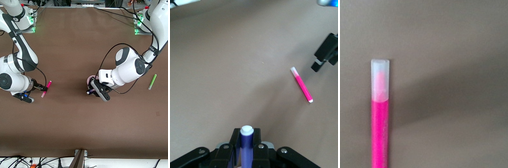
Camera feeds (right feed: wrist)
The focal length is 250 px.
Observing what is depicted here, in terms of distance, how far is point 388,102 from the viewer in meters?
0.231

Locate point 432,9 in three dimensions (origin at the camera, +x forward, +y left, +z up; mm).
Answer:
(209, -7, 61)

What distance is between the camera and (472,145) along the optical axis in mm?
256

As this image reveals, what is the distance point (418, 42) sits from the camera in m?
0.217

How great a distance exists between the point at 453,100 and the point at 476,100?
2.1 centimetres

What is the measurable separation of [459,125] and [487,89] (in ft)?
0.145

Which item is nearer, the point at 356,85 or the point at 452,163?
the point at 356,85

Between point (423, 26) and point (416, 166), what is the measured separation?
14.4 cm

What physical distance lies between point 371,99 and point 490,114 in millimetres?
115

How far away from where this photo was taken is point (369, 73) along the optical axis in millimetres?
224

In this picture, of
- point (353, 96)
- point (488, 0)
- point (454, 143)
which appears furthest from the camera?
point (454, 143)

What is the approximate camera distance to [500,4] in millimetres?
211

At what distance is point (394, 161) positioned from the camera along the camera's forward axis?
25.8 cm

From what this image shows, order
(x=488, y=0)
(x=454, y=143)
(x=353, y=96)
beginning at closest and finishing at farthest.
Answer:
(x=488, y=0) < (x=353, y=96) < (x=454, y=143)

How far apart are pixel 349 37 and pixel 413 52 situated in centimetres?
5.7

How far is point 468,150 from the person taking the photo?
258 millimetres

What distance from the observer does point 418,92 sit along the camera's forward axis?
233 mm

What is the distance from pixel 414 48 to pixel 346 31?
6.0 centimetres

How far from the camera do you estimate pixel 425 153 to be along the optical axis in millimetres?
256

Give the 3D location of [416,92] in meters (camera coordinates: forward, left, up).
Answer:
(0.233, 0.007, -0.008)

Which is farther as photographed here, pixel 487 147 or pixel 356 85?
pixel 487 147

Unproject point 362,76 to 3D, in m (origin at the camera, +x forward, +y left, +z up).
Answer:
(0.224, 0.057, 0.006)
